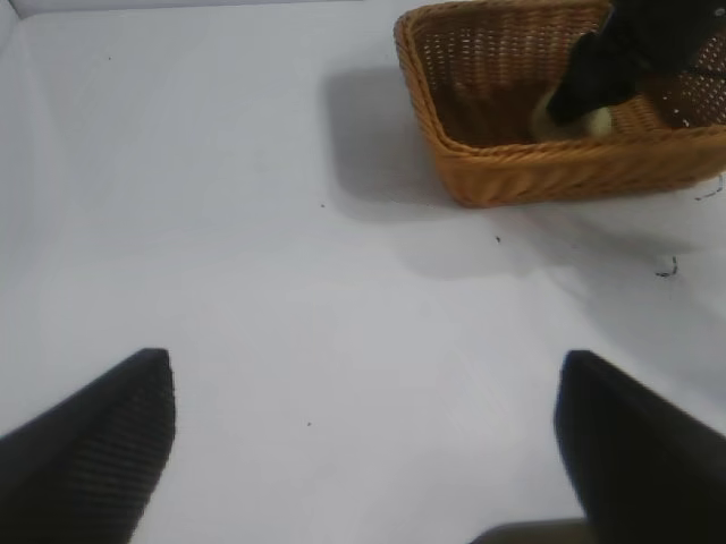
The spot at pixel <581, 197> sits 44cm from the camera.
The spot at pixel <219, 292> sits 39cm from the camera.
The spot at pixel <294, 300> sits 39cm from the camera.
